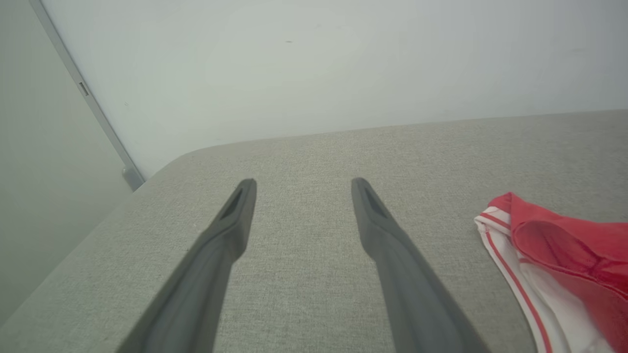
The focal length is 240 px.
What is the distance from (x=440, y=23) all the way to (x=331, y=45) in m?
0.240

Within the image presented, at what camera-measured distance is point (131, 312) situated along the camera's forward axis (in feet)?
0.685

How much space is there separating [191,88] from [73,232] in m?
0.511

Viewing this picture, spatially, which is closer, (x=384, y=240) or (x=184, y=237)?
(x=384, y=240)

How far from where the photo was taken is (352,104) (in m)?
0.626

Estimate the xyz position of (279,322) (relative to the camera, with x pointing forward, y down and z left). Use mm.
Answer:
(183, 120, 27)

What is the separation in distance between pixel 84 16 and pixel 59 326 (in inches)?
28.52

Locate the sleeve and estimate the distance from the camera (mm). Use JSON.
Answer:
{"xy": [564, 245], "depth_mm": 157}

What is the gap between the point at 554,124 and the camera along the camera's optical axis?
358 mm

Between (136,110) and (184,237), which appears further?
(136,110)

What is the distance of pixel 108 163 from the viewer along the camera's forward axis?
2.401ft

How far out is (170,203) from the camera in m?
0.346

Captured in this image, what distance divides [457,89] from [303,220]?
54.3 centimetres

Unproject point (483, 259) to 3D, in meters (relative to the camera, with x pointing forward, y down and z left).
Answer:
(0.196, 0.076, -0.141)

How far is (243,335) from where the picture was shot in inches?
7.09

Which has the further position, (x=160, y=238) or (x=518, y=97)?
(x=518, y=97)

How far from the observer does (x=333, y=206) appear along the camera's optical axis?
276mm

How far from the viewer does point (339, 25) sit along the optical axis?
1.750 ft
